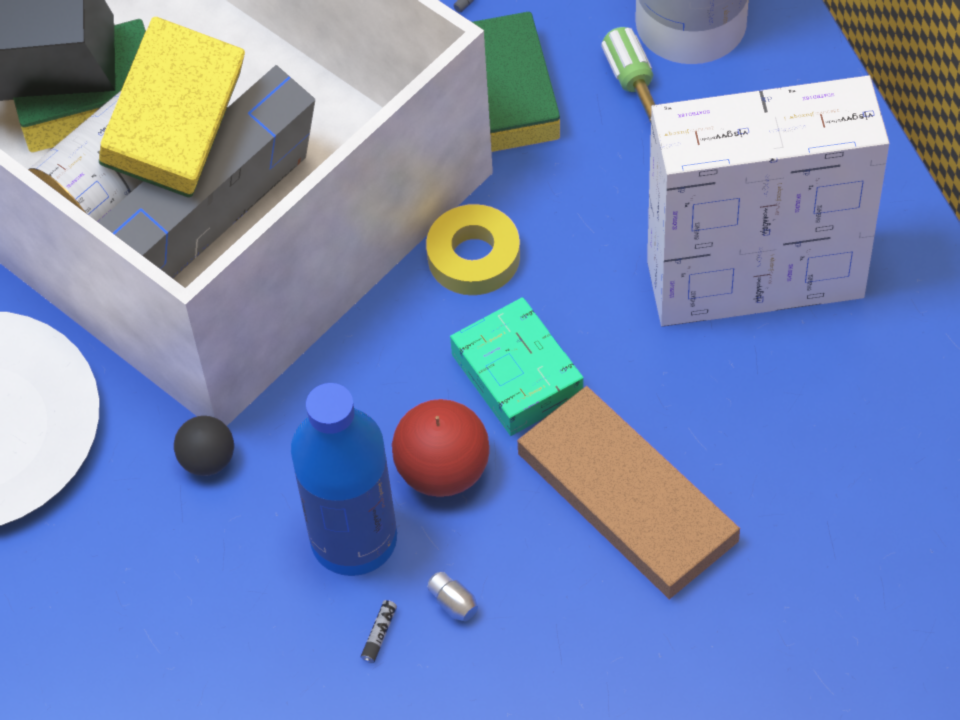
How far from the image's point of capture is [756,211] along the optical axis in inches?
67.30

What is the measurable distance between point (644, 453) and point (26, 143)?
0.549 meters

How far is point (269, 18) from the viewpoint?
1964mm

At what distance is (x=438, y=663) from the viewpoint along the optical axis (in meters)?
1.684

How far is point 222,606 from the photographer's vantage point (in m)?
1.713

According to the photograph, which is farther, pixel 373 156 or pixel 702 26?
pixel 702 26

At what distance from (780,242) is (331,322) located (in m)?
0.335

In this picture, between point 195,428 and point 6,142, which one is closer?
point 195,428

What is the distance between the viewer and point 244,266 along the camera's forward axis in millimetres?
1676

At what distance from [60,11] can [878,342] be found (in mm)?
644

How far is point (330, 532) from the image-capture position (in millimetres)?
1670

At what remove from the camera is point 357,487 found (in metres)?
1.621

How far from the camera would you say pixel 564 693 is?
1.668 m

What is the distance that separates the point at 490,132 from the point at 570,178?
7.0 cm

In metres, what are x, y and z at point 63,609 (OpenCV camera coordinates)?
(-0.288, 0.173, 1.717)

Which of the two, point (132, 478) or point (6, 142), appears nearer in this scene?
point (132, 478)

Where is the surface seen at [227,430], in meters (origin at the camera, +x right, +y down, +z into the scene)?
(-0.178, 0.050, 1.751)
